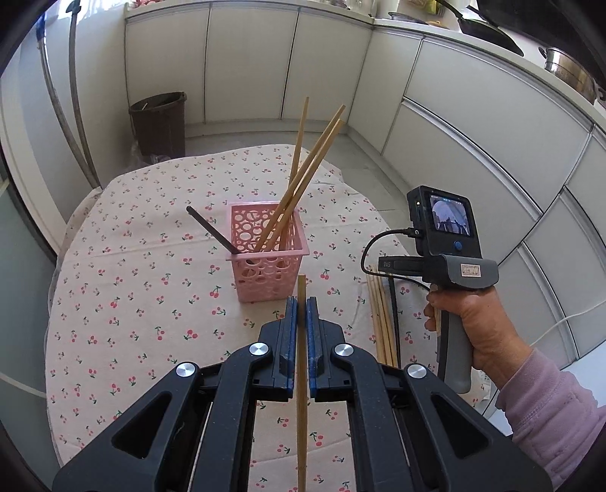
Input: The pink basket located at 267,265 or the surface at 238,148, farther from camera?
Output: the surface at 238,148
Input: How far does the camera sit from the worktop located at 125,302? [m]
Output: around 0.243 meters
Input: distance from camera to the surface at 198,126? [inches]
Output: around 39.7 inches
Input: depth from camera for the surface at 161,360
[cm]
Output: around 21.2 centimeters
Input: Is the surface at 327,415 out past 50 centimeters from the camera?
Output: no
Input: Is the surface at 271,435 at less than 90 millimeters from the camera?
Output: no
